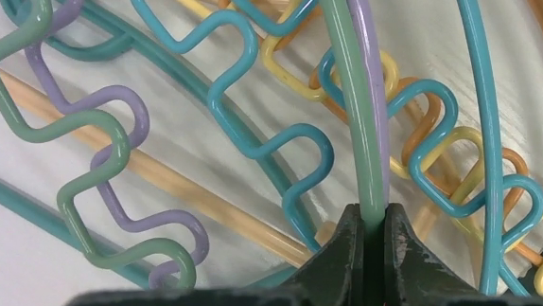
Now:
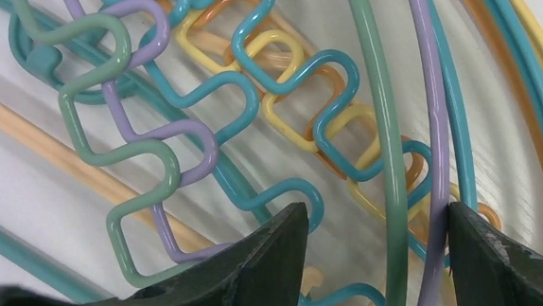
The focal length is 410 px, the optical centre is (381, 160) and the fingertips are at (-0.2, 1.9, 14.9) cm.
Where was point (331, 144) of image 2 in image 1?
[338, 90]
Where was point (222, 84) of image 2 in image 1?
[216, 28]
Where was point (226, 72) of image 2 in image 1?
[219, 13]
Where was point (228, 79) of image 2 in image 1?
[224, 20]
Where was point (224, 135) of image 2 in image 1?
[223, 84]
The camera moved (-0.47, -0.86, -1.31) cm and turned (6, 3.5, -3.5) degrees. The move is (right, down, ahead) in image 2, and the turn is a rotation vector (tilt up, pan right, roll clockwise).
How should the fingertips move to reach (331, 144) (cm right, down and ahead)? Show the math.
Same point in image 1: (338, 90)
Lens distortion: small
Corrected for the turn = (338, 90) rotated by (-6, -3.5, 3.5) degrees = (316, 130)
Disparity in x = 316 - 331 = -15 px
Pixels from centre = 316 - 381 = -65 px
Depth = (focal length × move right - pixels from centre × move ahead) / disparity = (410 × (-0.47) - (-65) × (-1.31)) / (-15) = (-192.7 - 85.15) / (-15) = -277.85 / (-15) = 18.5 cm
Right of the camera = (x - centre x) × depth / focal length = (331 - 381) × 18.5 / 410 = -2.3 cm
Down from the camera = (y - centre y) × depth / focal length = (144 - 160) × 18.5 / 410 = -0.7 cm
From the fingertips = (right, down, depth) - fingertips = (-2.3, -0.7, 18.5) - (-0.2, 1.9, 14.9) = (-2.1, -2.6, 3.6) cm
Between the fingers? no
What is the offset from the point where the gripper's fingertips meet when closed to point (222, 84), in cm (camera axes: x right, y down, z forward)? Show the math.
Same point in image 1: (216, 28)
Lens distortion: small
Corrected for the turn = (216, 28) rotated by (-6, -3.5, 3.5) degrees = (199, 61)
Disparity in x = 199 - 222 = -23 px
Pixels from centre = 199 - 381 = -182 px
Depth = (focal length × move right - pixels from centre × move ahead) / disparity = (410 × (-0.47) - (-182) × (-1.31)) / (-23) = (-192.7 - 238.42) / (-23) = -431.12 / (-23) = 18.7 cm
Right of the camera = (x - centre x) × depth / focal length = (222 - 381) × 18.7 / 410 = -7.3 cm
Down from the camera = (y - centre y) × depth / focal length = (84 - 160) × 18.7 / 410 = -3.5 cm
From the fingertips = (right, down, depth) - fingertips = (-7.3, -3.5, 18.7) - (-0.2, 1.9, 14.9) = (-7.1, -5.4, 3.8) cm
Between the fingers? no
